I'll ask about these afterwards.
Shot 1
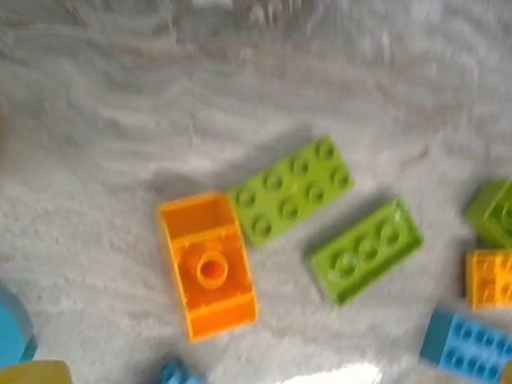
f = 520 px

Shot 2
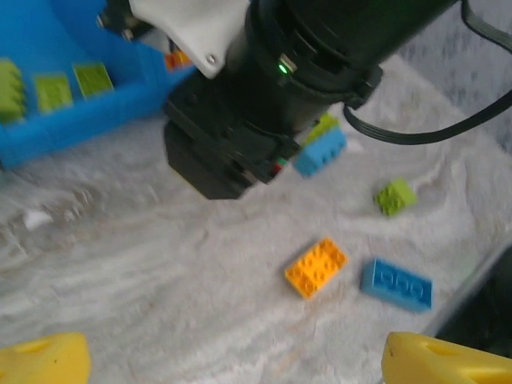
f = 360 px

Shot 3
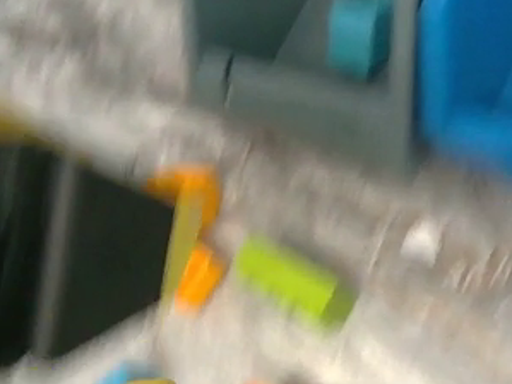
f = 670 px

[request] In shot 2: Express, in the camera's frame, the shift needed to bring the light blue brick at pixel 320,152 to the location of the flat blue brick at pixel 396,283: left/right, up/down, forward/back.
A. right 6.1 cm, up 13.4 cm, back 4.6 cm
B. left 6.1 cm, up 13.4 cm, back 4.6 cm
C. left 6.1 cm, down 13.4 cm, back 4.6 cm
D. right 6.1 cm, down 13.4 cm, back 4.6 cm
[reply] D
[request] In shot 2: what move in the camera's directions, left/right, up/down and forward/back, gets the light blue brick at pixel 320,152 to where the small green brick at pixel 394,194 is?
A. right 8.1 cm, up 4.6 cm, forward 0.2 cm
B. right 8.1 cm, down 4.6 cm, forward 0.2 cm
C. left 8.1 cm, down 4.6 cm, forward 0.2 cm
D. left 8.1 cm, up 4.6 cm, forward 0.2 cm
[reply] B
